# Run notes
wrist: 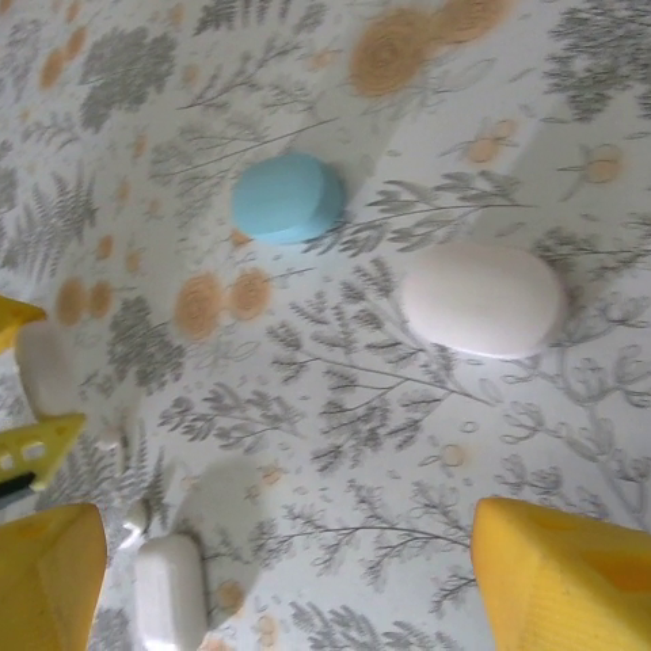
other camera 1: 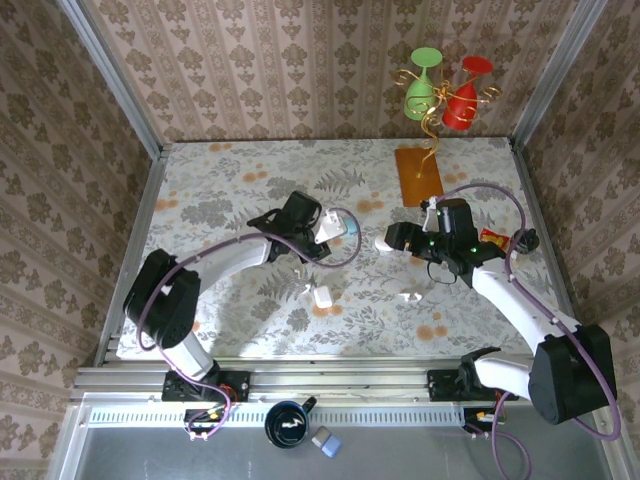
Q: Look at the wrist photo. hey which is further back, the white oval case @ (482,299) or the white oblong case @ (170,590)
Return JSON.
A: {"result": "white oblong case"}
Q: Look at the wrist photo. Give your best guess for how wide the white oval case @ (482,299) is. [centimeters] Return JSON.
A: {"result_cm": 4.0}
